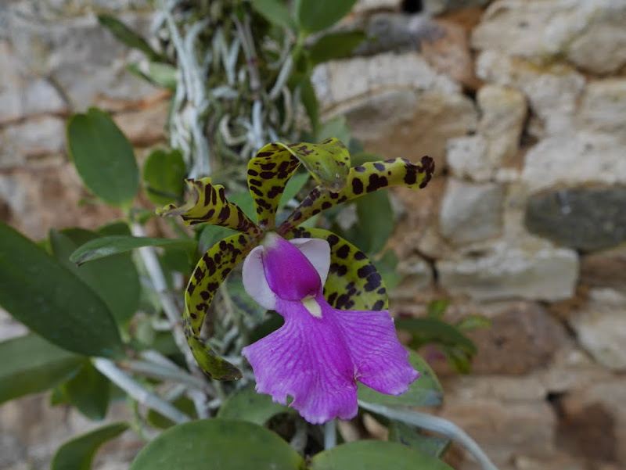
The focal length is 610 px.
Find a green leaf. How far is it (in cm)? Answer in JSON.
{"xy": [123, 246], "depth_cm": 17.9}
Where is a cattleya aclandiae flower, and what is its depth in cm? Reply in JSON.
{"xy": [304, 281], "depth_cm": 19.6}
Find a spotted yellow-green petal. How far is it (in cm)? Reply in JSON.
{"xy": [363, 186], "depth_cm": 19.7}
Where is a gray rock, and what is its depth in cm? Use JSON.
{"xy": [512, 274], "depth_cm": 52.5}
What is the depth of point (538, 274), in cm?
52.1
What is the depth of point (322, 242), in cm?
20.8
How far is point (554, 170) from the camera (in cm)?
50.2
